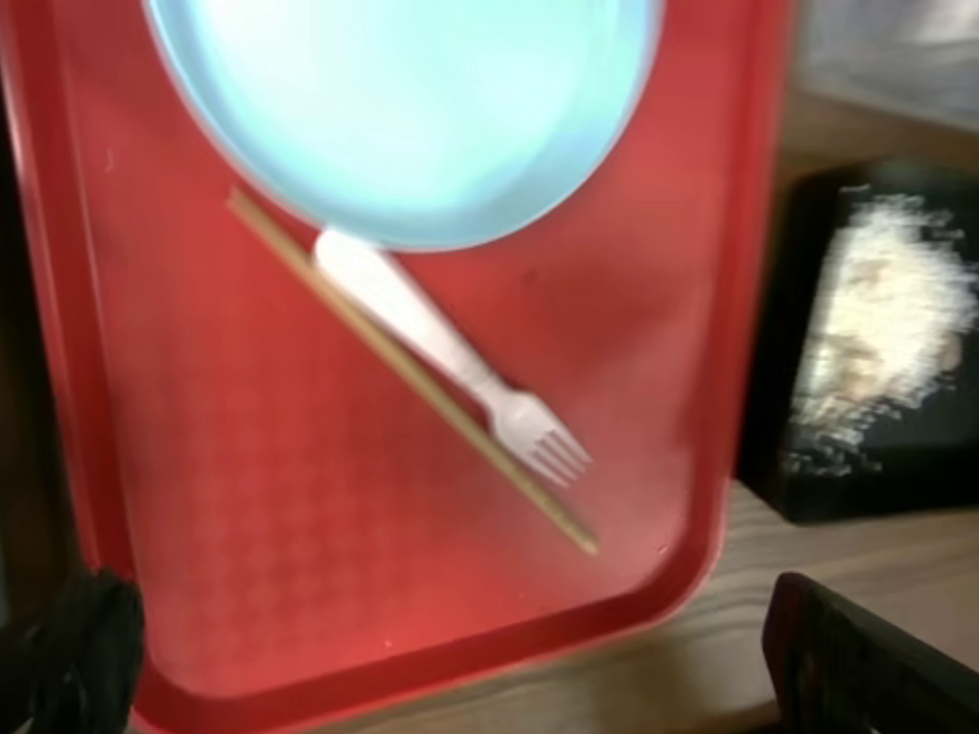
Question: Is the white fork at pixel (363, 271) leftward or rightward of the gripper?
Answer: Left for the white fork.

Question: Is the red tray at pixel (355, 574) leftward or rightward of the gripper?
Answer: Left for the red tray.

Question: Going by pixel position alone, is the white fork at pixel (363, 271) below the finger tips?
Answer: No.

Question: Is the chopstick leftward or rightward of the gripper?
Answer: Left for the chopstick.

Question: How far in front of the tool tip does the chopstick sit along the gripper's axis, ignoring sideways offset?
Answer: The chopstick: 17.7 centimetres.

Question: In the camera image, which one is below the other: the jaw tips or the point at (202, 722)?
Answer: In the camera image, the point at (202, 722) is below the jaw tips.

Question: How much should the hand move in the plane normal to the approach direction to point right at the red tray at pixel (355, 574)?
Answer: It's 4.3 centimetres to the left and 13.7 centimetres down in the gripper's frame.

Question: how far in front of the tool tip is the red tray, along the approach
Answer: Approx. 15.5 centimetres.

